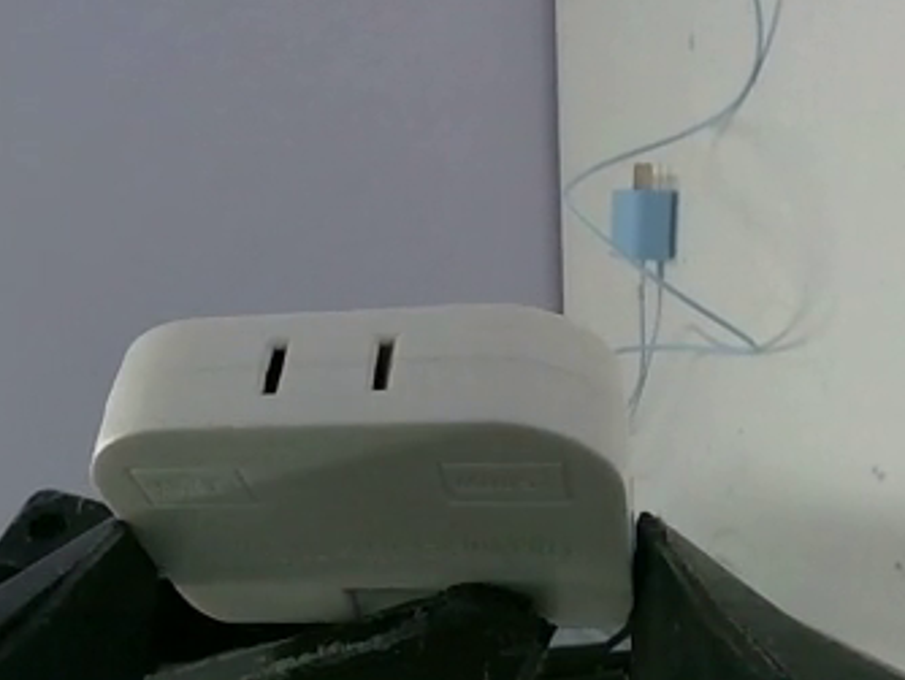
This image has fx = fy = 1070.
> Rotate the picture 90 degrees clockwise: which edge, top or bottom, is the white adapter block @ (307,464) now closer to?
Top
> To centre the white adapter block @ (307,464) in view, should the wrist camera pan right or left?
Left
